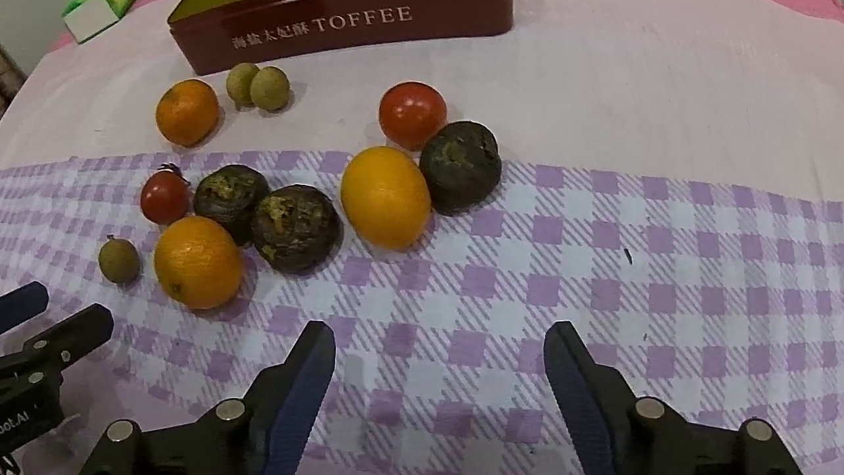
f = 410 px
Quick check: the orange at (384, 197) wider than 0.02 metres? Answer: yes
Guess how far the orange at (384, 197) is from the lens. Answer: ~5.9 inches
